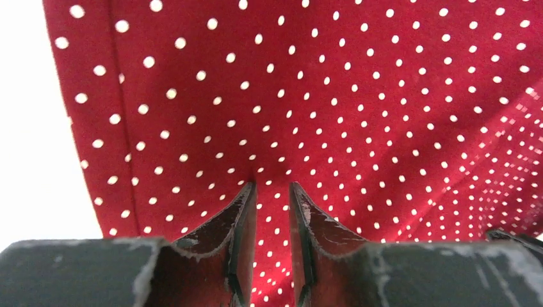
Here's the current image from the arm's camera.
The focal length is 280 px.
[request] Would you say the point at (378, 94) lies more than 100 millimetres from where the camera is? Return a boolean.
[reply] true
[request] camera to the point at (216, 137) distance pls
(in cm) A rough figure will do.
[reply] 13
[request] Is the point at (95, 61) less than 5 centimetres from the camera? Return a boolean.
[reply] false
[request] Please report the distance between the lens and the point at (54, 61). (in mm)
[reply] 92
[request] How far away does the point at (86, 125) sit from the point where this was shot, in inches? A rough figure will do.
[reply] 4
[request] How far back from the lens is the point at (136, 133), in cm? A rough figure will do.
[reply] 11
